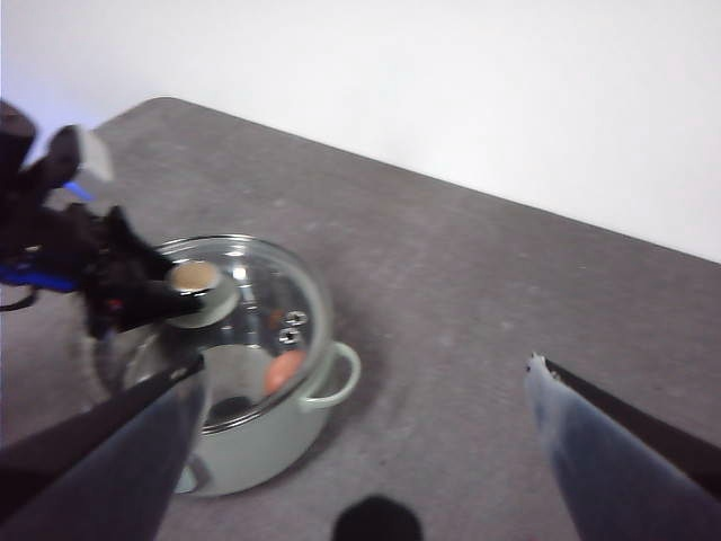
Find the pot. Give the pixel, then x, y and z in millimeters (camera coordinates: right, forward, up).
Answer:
(259, 441), at (-94, 437, -148)

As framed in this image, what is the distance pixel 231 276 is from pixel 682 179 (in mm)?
637

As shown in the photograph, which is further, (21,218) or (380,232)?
(380,232)

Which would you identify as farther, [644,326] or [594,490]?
[644,326]

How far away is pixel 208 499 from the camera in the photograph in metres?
0.499

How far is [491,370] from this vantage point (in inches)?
24.58

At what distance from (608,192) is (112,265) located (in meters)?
0.703

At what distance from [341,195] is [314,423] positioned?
462mm

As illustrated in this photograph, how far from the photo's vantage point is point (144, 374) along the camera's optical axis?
0.546 meters

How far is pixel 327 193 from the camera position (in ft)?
2.837

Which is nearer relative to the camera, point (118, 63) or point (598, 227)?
point (598, 227)

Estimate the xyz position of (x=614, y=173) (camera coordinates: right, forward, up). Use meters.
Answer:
(0.368, 0.767, 0.144)

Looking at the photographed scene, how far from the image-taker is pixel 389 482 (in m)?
0.519

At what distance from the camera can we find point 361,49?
826 millimetres

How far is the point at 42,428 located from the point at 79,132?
360mm

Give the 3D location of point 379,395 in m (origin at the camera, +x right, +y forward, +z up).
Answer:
(0.011, 0.591, -0.147)

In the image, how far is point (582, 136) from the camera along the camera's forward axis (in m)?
0.754

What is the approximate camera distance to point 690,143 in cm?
69.5
